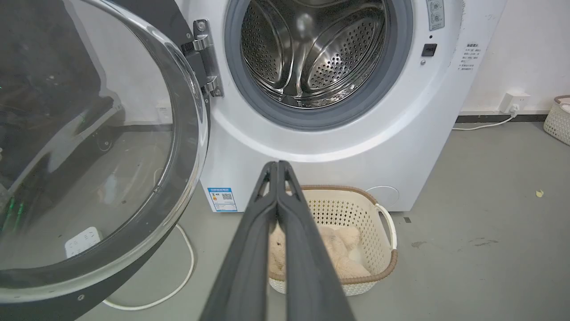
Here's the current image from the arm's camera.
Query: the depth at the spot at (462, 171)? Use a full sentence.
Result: The spot at (462, 171) appears at a camera distance of 0.809 m.
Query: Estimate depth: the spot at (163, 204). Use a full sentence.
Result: Looking through the camera, the spot at (163, 204) is about 0.321 m away.
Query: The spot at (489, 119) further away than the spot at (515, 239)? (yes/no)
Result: Yes.
